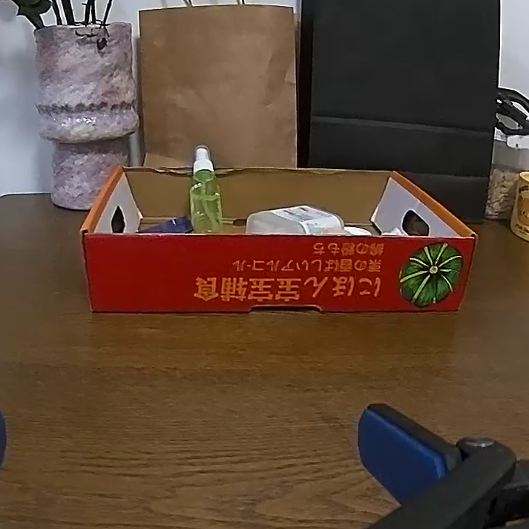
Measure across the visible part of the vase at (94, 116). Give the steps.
Real span ≈ 12.3 cm
Endpoints: (40, 120), (136, 113)
Apparent span = √((136 - 40)² + (120 - 113)²) = 96 px
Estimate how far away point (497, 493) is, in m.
0.08
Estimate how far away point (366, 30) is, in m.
0.60
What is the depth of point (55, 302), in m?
0.48
